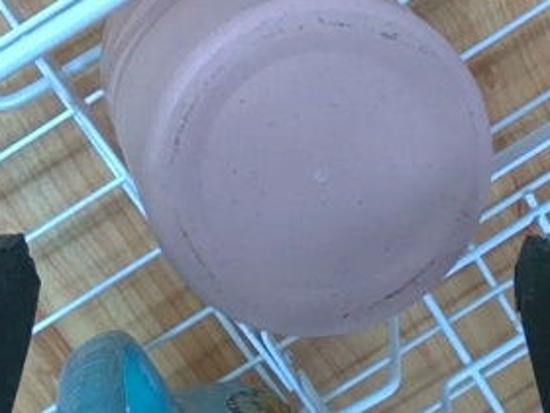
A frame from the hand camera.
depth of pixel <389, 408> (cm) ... 35.0
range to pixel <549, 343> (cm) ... 13.4
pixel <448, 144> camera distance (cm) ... 14.4
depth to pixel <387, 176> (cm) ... 14.4
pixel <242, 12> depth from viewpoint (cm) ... 13.4
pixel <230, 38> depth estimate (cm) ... 13.4
